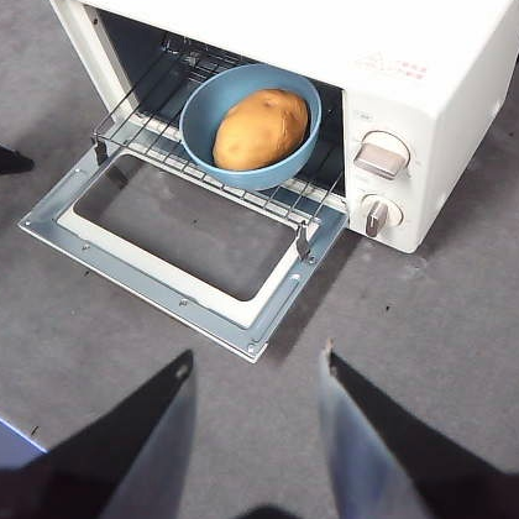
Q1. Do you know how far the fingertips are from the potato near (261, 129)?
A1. 340 mm

